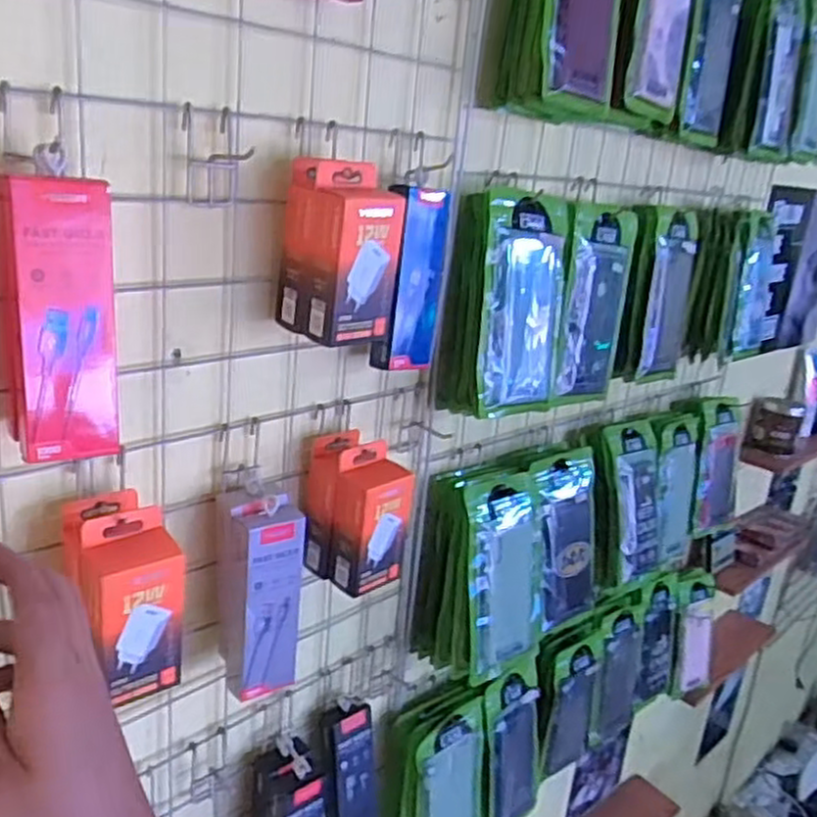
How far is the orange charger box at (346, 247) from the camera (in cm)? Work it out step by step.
Edge pixels: (341, 159), (358, 342)
Real size ≈ 13.3 cm
Size in pixels = sqrt((358 - 341)^2 + (342 - 159)^2) = 184 px
Focal length ≈ 760 px
Depth = focal length * real size / size in pixels = 760 * 13.3 / 184 = 54.9 cm
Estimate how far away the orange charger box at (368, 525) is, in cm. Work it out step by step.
Edge pixels: (380, 455), (362, 594)
Real size ≈ 12.1 cm
Size in pixels = sqrt((380 - 362)^2 + (594 - 455)^2) = 140 px
Depth = focal length * real size / size in pixels = 760 * 12.1 / 140 = 65.7 cm
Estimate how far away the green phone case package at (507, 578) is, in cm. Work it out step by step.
Edge pixels: (499, 473), (503, 671)
Real size ≈ 21.3 cm
Size in pixels = sqrt((503 - 499)^2 + (671 - 473)^2) = 198 px
Depth = focal length * real size / size in pixels = 760 * 21.3 / 198 = 81.8 cm
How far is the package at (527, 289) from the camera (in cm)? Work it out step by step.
Edge pixels: (525, 192), (512, 412)
Real size ≈ 21.4 cm
Size in pixels = sqrt((525 - 512)^2 + (412 - 192)^2) = 220 px
Depth = focal length * real size / size in pixels = 760 * 21.4 / 220 = 73.9 cm
